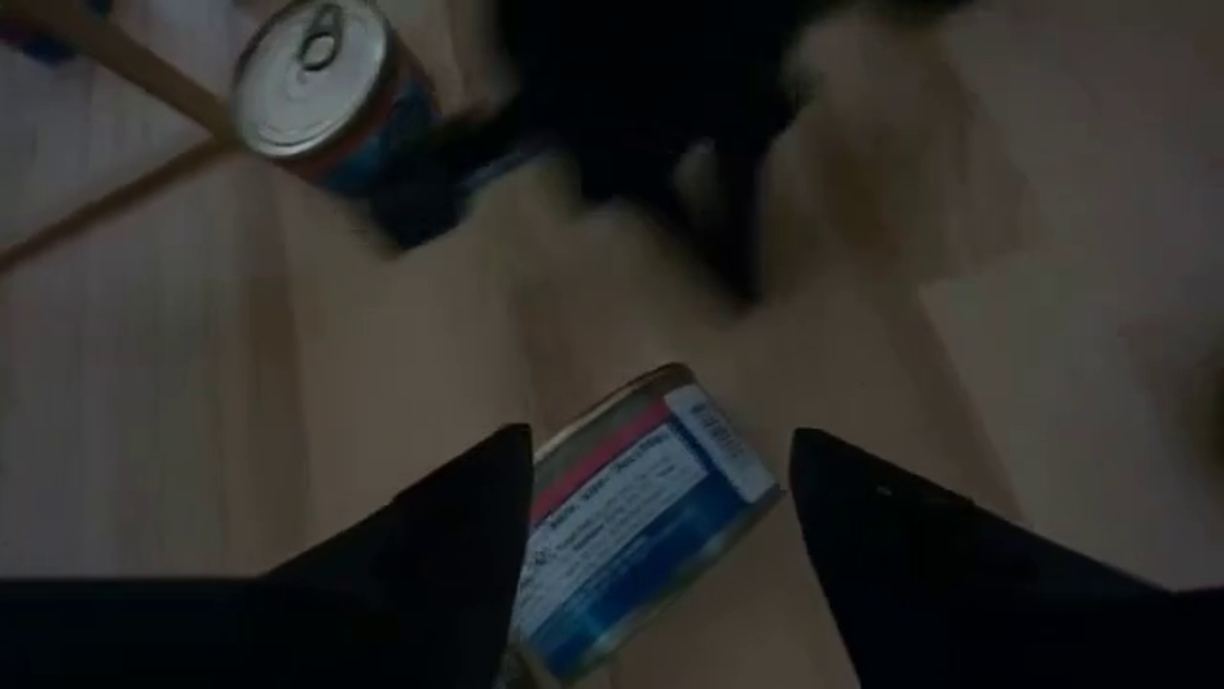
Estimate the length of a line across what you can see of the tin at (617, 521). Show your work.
Physical size ≈ 4.4 cm
Endpoints: (548, 443), (679, 591)
Size in the image = √((679 − 548)² + (591 − 443)²) = 198 px
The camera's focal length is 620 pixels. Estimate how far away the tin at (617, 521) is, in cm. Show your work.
Distance = focal length × physical size ÷ size in the image = 620 × 4.4 ÷ 198 = 13.8 cm
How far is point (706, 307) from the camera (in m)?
0.228
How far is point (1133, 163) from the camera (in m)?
0.194
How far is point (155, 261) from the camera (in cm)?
33.1
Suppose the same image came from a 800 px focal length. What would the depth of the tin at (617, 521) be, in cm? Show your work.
Distance = focal length × physical size ÷ size in the image = 800 × 4.4 ÷ 198 = 17.8 cm
